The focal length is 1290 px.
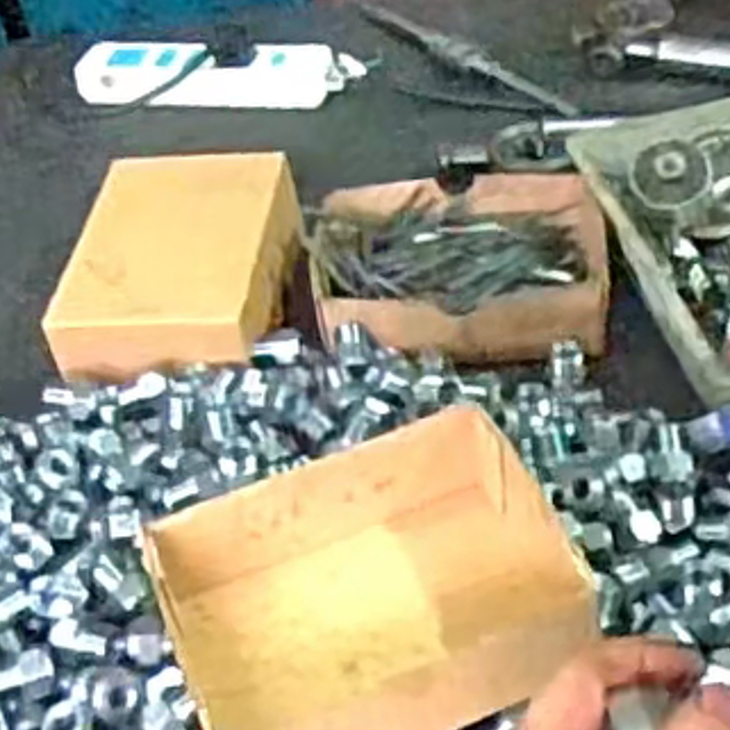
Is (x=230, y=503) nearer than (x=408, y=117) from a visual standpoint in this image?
Yes

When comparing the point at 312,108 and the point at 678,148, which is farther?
the point at 312,108

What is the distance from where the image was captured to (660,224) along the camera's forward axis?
0.791 meters

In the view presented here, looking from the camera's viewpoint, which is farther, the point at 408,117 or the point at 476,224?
the point at 408,117

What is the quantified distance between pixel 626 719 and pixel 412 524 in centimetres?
23.9

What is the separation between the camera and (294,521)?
1.832 ft

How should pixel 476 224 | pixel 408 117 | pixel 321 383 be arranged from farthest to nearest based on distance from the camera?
pixel 408 117
pixel 476 224
pixel 321 383

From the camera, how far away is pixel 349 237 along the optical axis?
2.583 feet

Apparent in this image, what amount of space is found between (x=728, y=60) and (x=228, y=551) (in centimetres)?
60.9

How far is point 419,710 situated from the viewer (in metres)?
0.528

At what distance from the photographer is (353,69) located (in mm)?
1010

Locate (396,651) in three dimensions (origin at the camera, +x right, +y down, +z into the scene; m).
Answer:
(0.013, 0.119, 0.543)

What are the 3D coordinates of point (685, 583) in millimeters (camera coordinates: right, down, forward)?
(146, 99, 591)

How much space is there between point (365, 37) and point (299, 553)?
1.944ft

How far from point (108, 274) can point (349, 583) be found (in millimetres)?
281

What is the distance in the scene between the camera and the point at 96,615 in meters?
0.598

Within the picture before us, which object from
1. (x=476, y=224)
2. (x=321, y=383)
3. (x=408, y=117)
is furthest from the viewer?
(x=408, y=117)

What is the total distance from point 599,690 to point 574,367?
36.9 centimetres

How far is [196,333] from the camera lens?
0.730 m

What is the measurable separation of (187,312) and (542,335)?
0.661 feet

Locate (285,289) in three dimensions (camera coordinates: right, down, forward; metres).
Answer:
(-0.050, -0.047, 0.805)

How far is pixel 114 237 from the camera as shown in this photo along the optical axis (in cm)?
78.4

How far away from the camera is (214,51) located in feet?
3.295
